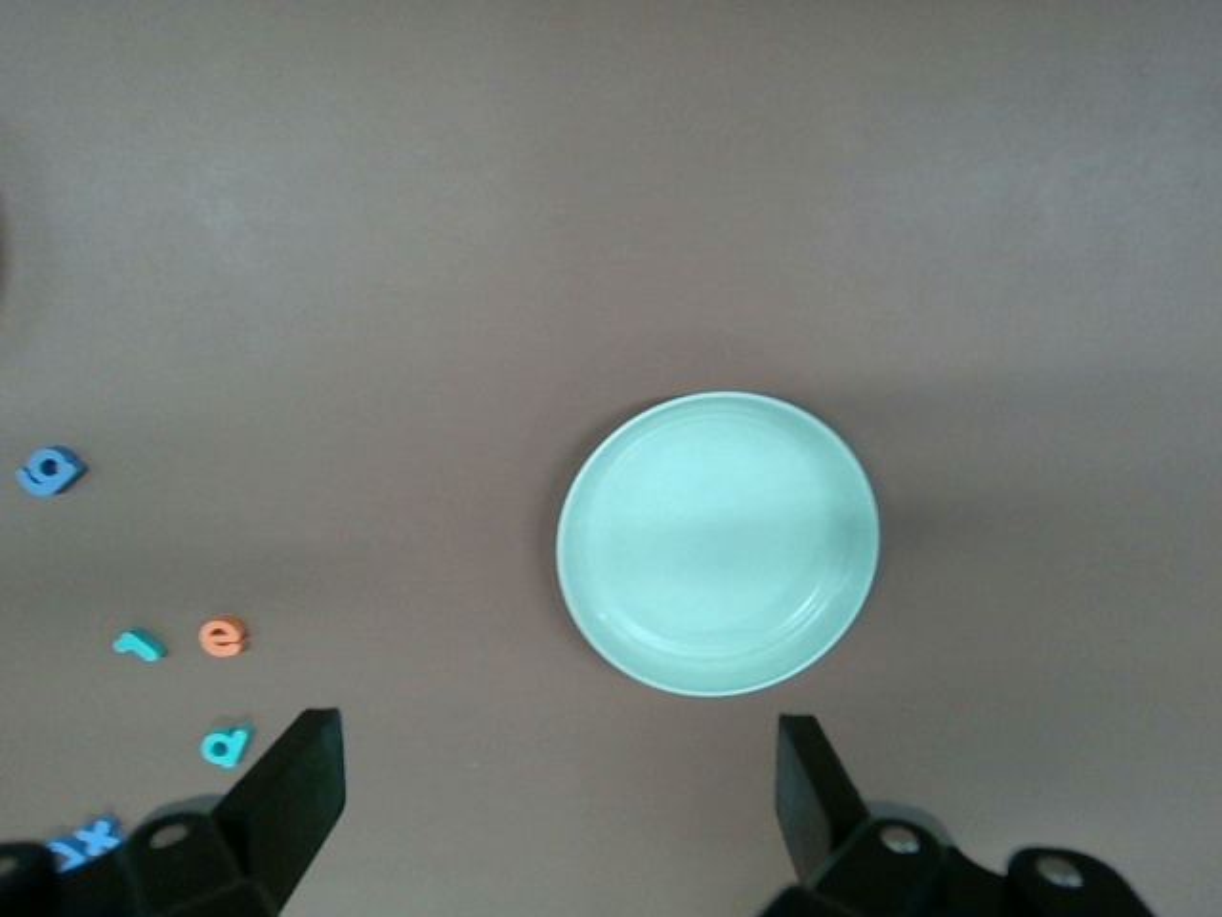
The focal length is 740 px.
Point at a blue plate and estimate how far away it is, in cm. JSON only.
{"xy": [718, 535], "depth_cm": 47.4}
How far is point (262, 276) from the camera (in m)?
0.430
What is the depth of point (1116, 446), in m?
0.471
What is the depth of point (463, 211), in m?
0.425
